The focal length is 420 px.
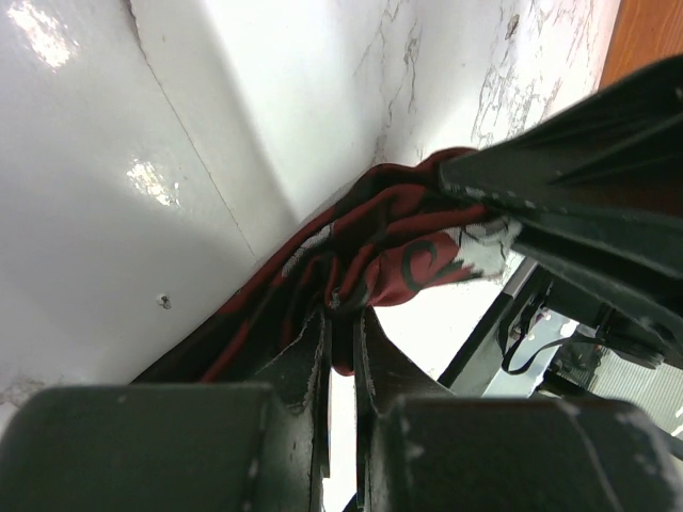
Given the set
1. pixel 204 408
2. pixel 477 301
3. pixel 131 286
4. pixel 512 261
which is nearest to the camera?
pixel 204 408

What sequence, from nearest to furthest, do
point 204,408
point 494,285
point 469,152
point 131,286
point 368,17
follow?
point 204,408
point 131,286
point 368,17
point 469,152
point 494,285

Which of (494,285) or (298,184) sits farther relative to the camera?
(494,285)

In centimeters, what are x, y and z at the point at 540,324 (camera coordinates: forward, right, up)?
(47.3, 21.9, -7.7)

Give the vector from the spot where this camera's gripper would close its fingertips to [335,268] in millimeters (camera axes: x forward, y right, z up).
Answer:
(-15, -2, 15)

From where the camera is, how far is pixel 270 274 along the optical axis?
0.128m

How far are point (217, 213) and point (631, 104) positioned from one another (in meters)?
0.130

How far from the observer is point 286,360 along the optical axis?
93 millimetres

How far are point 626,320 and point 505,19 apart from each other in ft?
1.053

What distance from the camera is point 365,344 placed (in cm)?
10.3

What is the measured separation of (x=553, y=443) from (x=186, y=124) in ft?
0.298

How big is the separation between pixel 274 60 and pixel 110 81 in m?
0.040

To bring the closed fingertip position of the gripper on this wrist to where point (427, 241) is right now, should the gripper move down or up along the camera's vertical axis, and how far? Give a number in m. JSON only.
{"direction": "up", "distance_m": 0.023}

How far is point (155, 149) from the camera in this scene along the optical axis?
0.293 ft

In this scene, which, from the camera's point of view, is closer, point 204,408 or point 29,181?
point 204,408

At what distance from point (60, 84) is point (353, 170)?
3.48 inches

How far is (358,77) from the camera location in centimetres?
12.7

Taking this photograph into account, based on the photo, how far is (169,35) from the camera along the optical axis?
82 mm

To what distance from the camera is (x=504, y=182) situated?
0.434ft

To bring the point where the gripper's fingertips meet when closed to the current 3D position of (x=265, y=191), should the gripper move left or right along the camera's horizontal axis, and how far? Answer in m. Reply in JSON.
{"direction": "left", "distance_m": 0.021}

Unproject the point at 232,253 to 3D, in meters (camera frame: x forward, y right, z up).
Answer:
(0.117, -0.032, 0.001)

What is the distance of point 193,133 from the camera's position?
94 mm

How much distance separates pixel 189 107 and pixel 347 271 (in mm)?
68

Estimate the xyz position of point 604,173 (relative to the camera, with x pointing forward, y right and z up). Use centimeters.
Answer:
(12.1, 7.5, 2.5)

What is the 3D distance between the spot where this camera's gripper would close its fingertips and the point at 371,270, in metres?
0.031

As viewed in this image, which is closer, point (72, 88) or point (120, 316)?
point (72, 88)

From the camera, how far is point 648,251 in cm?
10.7
